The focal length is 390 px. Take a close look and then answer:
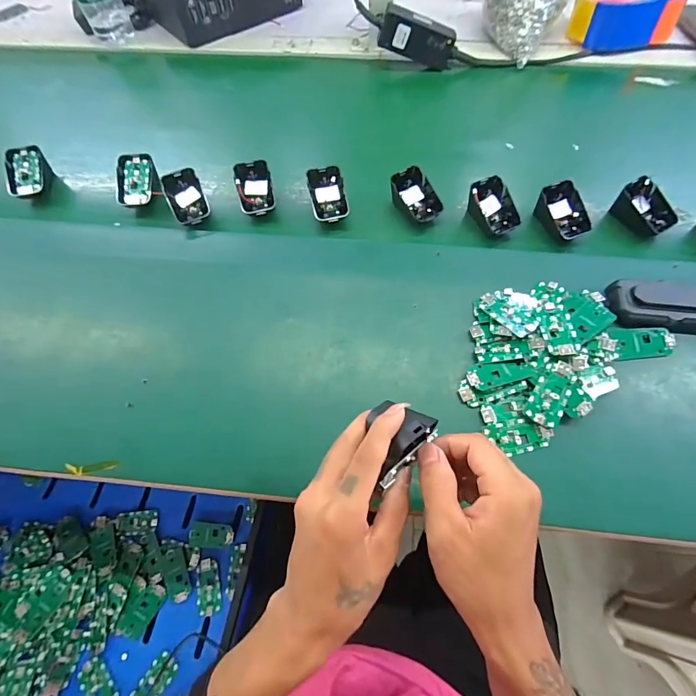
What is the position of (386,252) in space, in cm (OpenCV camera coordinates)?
(4.6, -11.1, 45.4)

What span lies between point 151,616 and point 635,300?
2.277 ft

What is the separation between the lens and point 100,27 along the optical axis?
692mm

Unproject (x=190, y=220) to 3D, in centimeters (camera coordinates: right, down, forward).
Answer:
(-19.6, -16.0, 49.7)

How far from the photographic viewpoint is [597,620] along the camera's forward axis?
88.3 centimetres

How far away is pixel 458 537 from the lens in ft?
0.766

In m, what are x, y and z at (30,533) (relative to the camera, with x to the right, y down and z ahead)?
(-0.448, 0.262, 0.572)

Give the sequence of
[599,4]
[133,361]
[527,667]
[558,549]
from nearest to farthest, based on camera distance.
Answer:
[527,667]
[133,361]
[599,4]
[558,549]

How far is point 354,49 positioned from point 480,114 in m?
0.243

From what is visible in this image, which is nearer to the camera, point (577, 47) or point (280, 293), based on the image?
point (280, 293)

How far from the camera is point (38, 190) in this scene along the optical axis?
527 mm

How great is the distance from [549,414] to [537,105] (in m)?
0.586

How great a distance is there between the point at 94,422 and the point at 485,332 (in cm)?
40.4

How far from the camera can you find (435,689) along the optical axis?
0.391 metres

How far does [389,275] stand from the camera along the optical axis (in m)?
0.444

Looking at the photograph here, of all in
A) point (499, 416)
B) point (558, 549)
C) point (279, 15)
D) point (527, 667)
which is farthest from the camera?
point (558, 549)

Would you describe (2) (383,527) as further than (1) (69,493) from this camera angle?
No

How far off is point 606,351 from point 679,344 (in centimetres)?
8.5

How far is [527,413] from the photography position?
36.7cm

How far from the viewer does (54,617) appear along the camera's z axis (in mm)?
521

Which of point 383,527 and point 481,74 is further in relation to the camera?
point 481,74

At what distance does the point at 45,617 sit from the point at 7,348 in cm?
36.1

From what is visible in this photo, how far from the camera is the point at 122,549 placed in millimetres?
554
